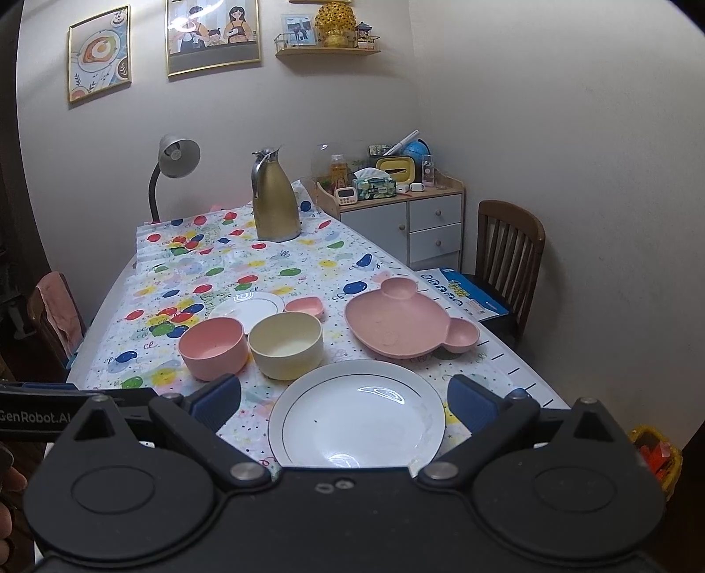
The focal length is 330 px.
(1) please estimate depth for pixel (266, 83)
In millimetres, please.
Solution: It's about 1124 mm away.
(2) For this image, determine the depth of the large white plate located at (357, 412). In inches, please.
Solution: Depth: 15.9 in.
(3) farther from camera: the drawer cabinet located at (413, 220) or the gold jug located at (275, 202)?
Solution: Looks like the drawer cabinet.
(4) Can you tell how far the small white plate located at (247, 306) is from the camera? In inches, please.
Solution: 25.9 in, roughly.
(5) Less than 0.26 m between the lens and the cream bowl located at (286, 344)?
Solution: no
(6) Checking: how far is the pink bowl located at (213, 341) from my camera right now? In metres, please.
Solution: It's roughly 0.524 m from the lens.
